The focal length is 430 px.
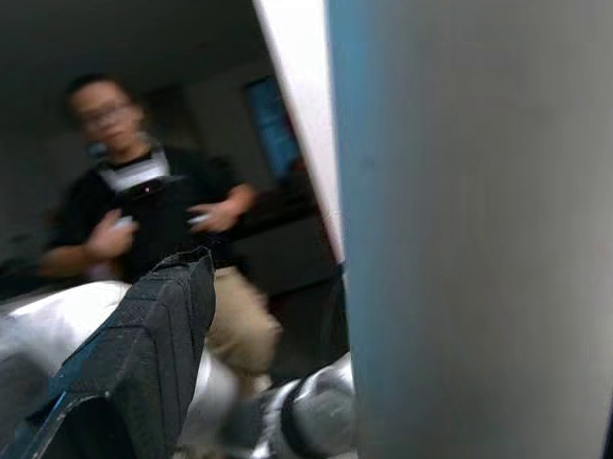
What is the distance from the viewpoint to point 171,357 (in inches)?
3.11

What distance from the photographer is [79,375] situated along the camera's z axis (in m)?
0.064

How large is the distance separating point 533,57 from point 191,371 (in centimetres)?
8.0

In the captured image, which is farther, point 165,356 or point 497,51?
point 165,356

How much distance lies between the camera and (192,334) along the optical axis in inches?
3.54

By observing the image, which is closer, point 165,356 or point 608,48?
point 608,48

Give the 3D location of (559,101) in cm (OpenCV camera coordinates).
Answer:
(2.4, -1.2, 3.9)

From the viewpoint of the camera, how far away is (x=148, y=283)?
87 mm

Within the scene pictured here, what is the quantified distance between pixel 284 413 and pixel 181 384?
258 mm

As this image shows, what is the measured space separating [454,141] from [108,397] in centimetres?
5.7

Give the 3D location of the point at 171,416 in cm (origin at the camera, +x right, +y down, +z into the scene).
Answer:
(-2.4, 3.3, 7.7)

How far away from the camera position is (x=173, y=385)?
78 millimetres

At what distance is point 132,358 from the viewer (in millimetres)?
67

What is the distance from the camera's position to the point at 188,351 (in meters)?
0.087

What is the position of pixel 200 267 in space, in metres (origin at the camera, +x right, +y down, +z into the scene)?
(-0.024, 0.009, 0.098)

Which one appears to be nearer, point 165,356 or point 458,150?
point 458,150

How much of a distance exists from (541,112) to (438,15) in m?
0.014

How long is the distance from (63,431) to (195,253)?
53mm

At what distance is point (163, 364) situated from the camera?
76 millimetres

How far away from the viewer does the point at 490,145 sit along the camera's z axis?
41 millimetres
